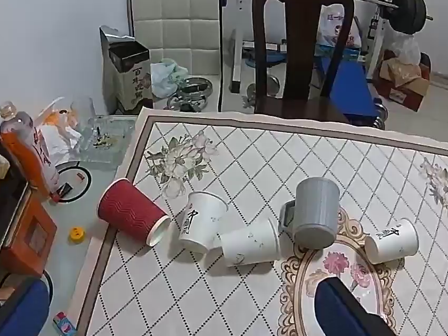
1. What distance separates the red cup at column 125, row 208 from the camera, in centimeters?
Roughly 52.5 cm.
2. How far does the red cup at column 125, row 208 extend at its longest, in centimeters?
I'd guess 12.8 cm.
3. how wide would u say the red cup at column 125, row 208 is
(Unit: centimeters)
Somewhere near 7.0 cm.
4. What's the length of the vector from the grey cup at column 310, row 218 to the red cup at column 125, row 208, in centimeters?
About 29.9 cm apart.
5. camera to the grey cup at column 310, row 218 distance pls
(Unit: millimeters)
It's roughly 484 mm from the lens.
